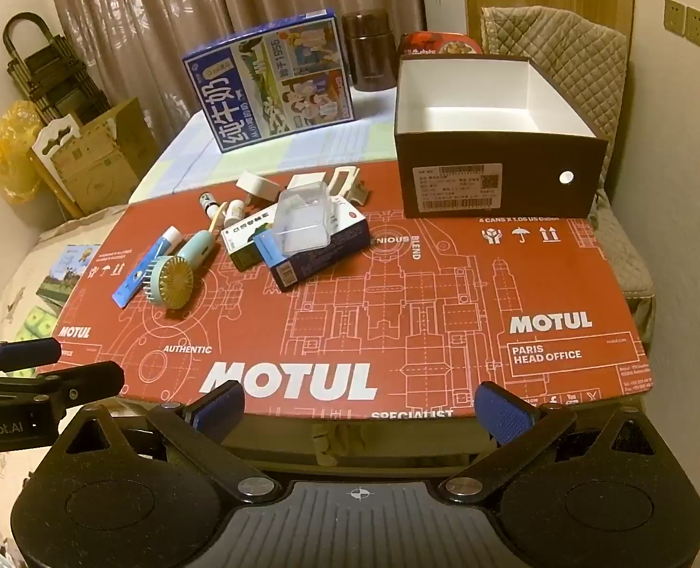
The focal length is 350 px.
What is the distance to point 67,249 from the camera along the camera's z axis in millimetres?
887

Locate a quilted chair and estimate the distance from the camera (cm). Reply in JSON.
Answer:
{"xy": [560, 62], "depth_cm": 64.6}

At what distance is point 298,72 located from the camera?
549 mm

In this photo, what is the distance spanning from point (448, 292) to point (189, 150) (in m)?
0.67

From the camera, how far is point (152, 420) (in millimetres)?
77

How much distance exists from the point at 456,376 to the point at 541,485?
251 mm

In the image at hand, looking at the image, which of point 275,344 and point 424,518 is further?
point 275,344

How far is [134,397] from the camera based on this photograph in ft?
1.08

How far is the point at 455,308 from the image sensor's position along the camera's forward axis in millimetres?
335

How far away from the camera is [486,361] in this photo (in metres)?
0.29

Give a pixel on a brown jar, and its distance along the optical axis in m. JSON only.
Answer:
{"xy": [368, 50], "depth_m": 0.659}

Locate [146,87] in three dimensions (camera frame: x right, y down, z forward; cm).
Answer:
(-113.2, -110.6, 151.8)

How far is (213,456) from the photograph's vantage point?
0.07m

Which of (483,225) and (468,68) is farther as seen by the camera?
(468,68)

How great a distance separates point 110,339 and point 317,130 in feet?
1.68

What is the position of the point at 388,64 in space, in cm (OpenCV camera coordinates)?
(8.3, -49.9, 69.1)

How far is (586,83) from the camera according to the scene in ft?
2.18

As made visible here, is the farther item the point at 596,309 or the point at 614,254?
the point at 614,254

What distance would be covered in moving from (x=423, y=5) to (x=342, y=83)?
3.733 feet
